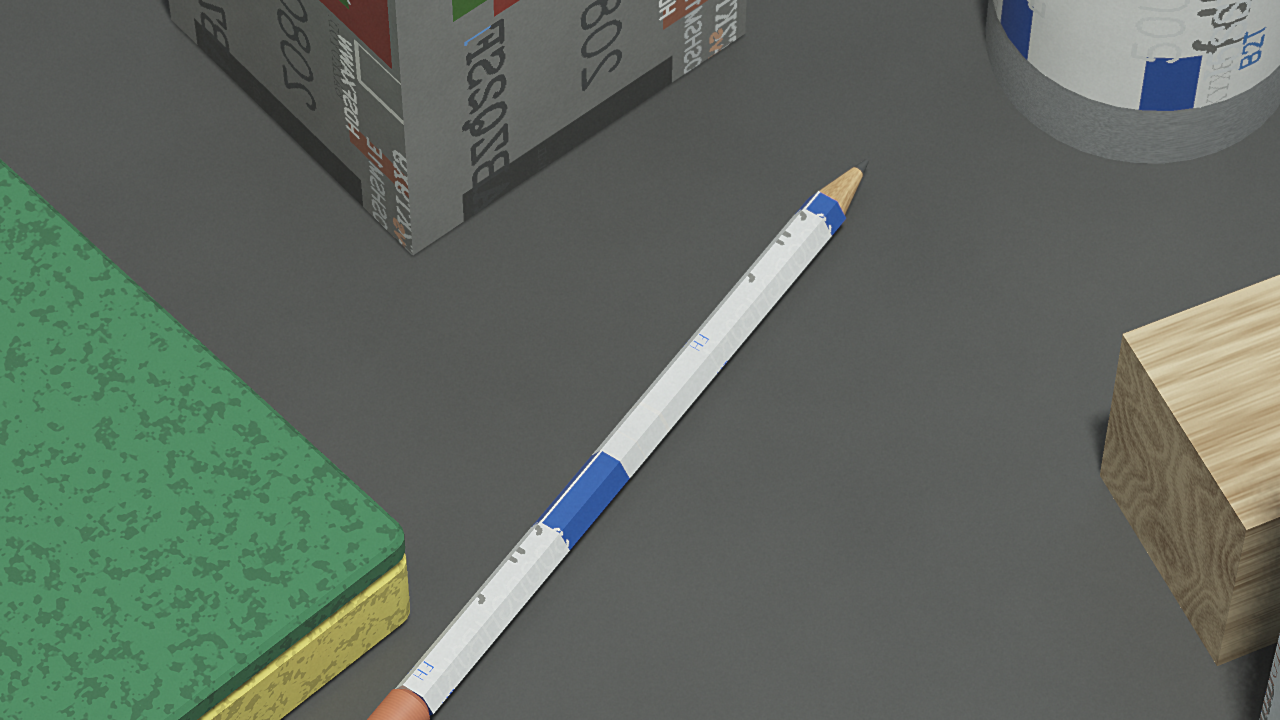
(1) What's the depth to the pencil at 619,455?
[A] 44 in [B] 28 in [C] 18 in
Solution: [B] 28 in
(2) What's the distance to the surface at 396,30 from the camera position?
[A] 27 in [B] 15 in [C] 49 in [D] 88 in
Solution: [A] 27 in
(3) how far apart the pencil at 619,455 and the surface at 123,562
[A] 3 in [B] 2 in
Solution: [A] 3 in
